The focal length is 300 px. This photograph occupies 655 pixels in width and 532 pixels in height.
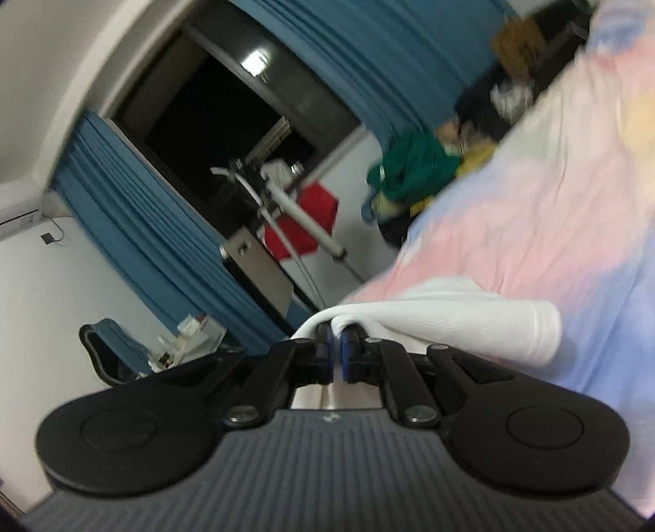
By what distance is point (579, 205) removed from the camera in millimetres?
307

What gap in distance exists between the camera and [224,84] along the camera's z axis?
1.680 meters

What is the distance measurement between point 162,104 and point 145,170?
51.8 centimetres

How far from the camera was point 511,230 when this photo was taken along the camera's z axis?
1.252 feet

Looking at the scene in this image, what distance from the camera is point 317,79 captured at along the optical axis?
1635mm

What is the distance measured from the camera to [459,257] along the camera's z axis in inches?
17.25

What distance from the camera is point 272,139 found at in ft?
5.960

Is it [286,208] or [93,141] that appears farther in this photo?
[93,141]

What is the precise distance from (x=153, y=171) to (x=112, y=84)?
0.792 metres

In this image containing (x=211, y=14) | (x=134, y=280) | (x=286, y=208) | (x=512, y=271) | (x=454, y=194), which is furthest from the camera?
(x=134, y=280)

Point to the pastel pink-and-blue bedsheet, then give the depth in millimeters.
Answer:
(573, 205), 317 millimeters

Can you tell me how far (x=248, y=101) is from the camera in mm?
1722

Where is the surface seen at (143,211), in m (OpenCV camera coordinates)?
(-1.286, -0.302, 1.755)

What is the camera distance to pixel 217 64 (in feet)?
5.331

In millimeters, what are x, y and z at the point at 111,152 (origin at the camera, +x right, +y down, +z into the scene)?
(-1548, -718, 1621)

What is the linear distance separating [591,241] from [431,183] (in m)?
0.973

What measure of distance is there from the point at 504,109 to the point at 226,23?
1738 mm

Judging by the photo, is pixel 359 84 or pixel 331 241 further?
pixel 359 84
